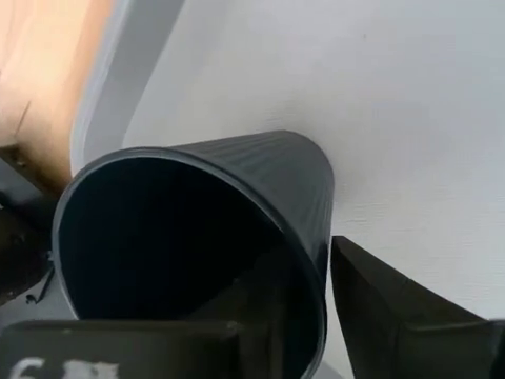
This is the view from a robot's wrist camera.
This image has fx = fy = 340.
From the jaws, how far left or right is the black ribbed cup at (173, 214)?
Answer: 0.049 m left
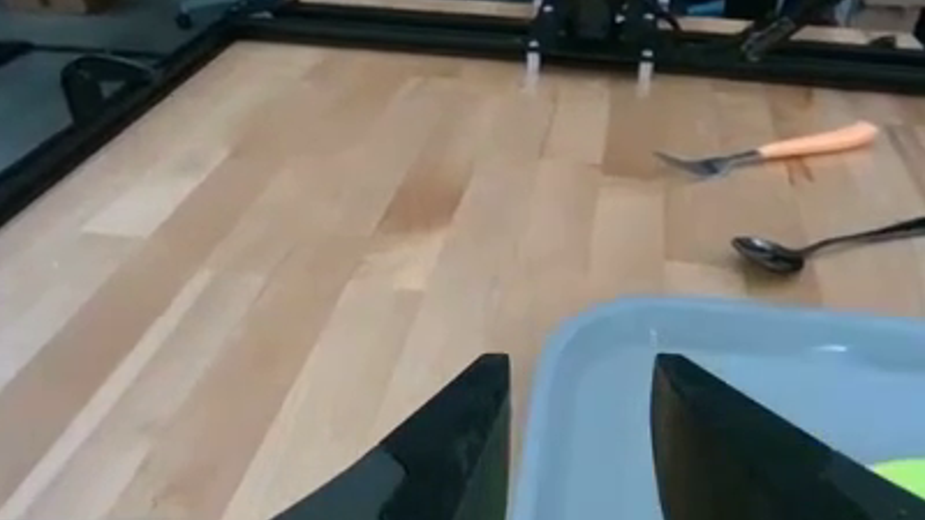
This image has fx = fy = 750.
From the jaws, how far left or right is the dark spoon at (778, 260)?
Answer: 0.158 m right
